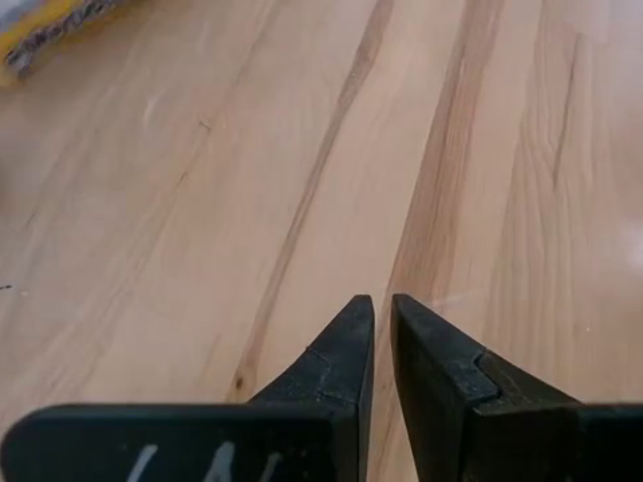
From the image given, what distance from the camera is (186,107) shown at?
18.8 centimetres

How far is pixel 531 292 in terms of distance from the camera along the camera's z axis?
19.3cm

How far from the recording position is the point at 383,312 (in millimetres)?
177

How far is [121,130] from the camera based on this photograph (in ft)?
0.59

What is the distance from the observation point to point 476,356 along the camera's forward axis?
7.0 centimetres

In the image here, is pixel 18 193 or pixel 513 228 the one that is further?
pixel 513 228

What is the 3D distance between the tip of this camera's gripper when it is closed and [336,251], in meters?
0.07

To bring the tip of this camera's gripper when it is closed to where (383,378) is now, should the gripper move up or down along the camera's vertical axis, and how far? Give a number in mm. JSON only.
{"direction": "down", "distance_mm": 34}

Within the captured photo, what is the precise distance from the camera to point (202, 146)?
184mm

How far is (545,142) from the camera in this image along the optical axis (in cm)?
22.2

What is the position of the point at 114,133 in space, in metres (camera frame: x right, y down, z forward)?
(-0.083, -0.043, 0.178)

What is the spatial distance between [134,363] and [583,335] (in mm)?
189

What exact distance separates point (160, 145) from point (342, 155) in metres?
0.08

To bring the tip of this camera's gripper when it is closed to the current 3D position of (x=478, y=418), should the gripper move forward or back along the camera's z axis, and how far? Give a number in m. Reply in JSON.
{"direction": "back", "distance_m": 0.056}

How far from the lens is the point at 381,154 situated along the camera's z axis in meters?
0.20

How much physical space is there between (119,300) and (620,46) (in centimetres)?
30.9

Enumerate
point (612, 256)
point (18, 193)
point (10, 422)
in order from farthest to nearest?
point (612, 256), point (18, 193), point (10, 422)

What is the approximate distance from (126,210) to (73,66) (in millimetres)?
68

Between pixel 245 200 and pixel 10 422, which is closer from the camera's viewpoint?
pixel 10 422

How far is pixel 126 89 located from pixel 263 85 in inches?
2.25

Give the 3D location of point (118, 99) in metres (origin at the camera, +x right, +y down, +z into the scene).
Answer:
(-0.084, -0.058, 0.183)

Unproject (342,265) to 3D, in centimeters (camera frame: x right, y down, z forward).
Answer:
(0.9, 1.0, 17.9)

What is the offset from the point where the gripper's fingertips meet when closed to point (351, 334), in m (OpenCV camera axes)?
(-0.010, -0.003, -0.028)

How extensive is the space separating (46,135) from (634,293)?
271 millimetres

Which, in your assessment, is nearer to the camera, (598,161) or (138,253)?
(138,253)

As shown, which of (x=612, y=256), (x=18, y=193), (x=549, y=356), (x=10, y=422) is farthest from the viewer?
(x=612, y=256)

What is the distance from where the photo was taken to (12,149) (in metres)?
0.17
